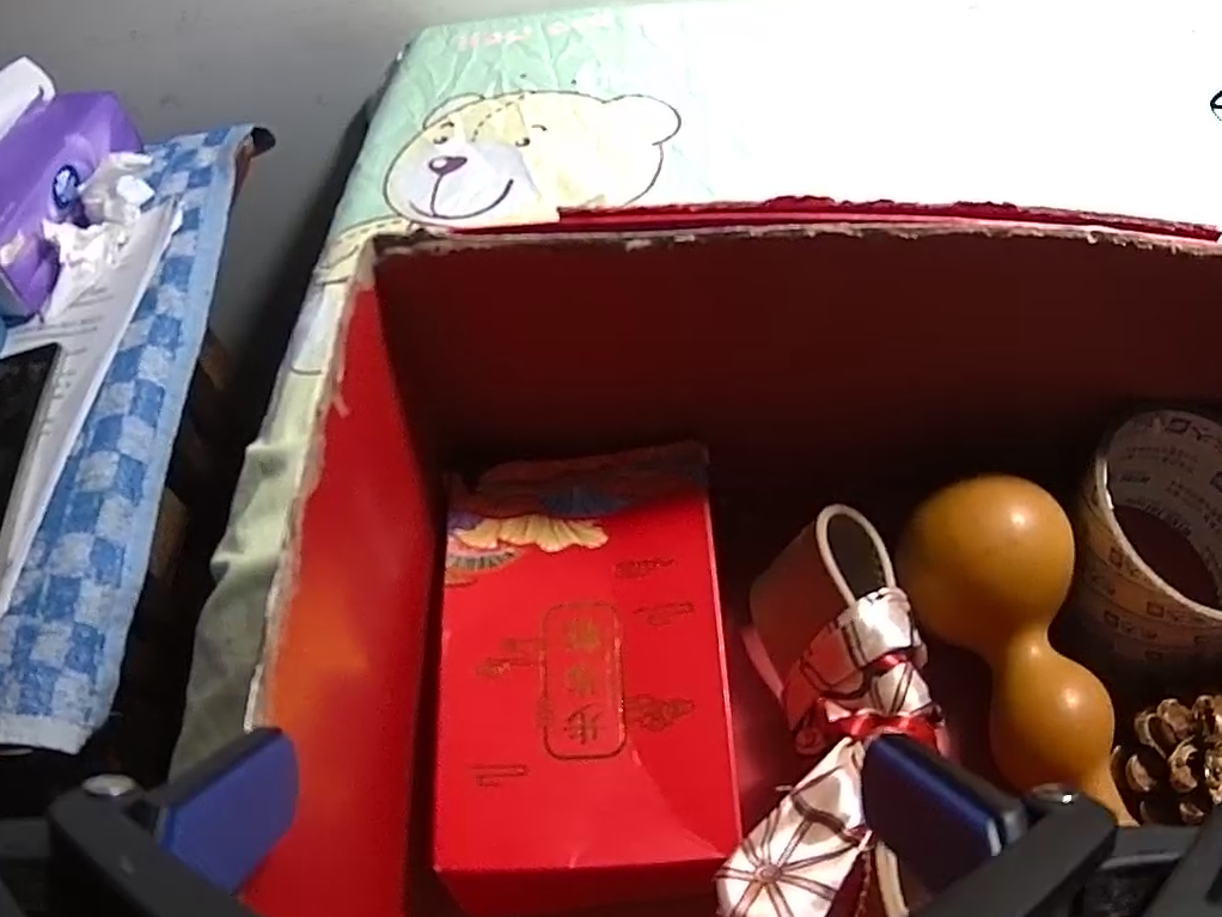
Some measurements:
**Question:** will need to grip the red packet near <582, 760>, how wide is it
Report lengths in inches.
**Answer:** 3.0in

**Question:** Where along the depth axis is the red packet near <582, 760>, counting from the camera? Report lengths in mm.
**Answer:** 227mm

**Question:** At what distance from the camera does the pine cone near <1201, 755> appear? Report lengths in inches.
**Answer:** 8.2in

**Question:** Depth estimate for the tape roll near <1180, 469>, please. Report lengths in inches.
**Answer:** 10.5in

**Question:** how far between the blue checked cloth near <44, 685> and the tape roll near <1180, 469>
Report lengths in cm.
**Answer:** 45.0cm

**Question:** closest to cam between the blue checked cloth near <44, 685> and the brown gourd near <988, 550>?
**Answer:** the brown gourd

